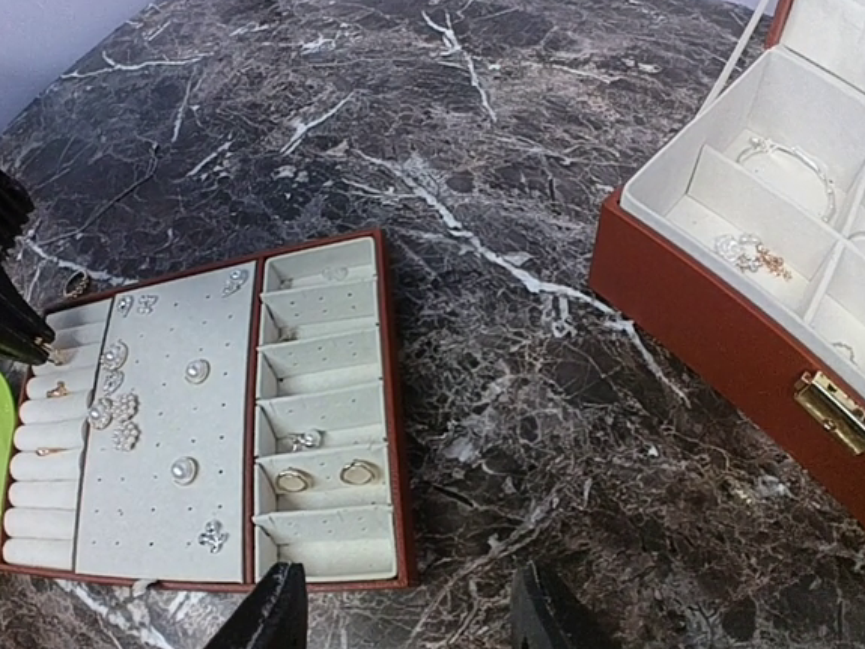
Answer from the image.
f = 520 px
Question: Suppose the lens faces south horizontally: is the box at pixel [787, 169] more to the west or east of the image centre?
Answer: West.

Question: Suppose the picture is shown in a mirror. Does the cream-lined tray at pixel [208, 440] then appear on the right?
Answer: Yes.

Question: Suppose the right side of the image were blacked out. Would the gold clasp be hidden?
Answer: Yes.

